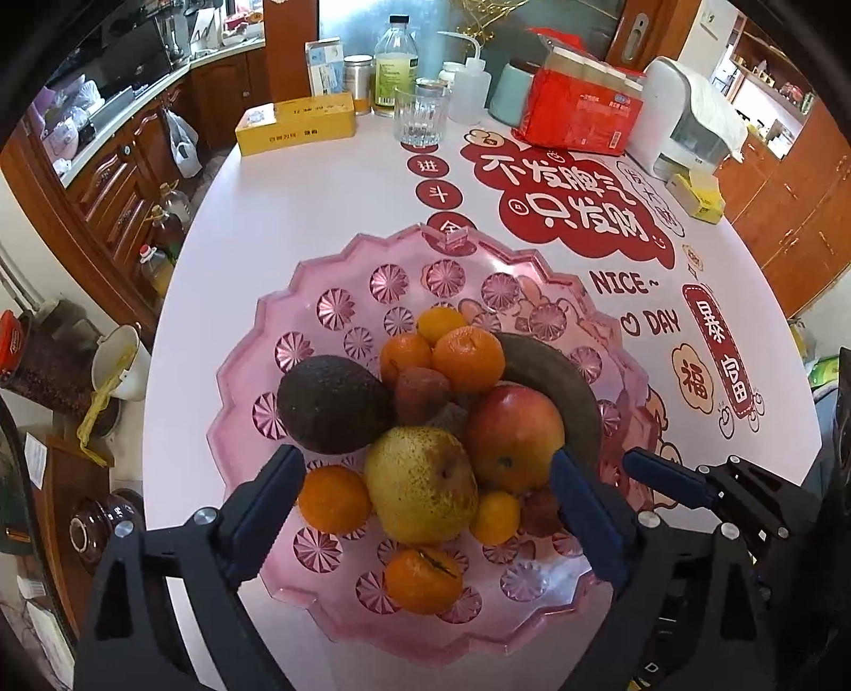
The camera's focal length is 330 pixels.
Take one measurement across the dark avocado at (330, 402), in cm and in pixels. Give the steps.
Real span ≈ 5.9 cm
Edges: (297, 364), (367, 444)
Apparent span = √((367 - 297)² + (444 - 364)²) = 106 px
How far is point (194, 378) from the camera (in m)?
0.232
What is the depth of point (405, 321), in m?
0.248
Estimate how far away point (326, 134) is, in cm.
39.2
